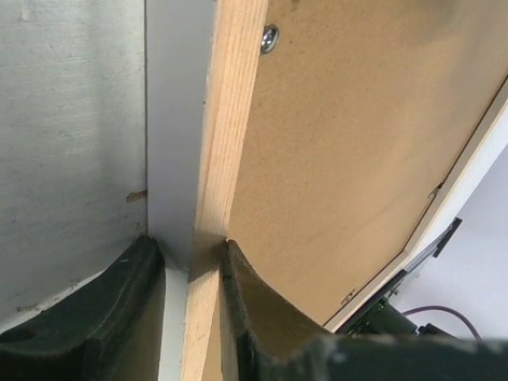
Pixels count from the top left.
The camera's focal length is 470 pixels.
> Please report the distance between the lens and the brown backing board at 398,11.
0.167 m
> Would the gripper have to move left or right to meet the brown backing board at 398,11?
right
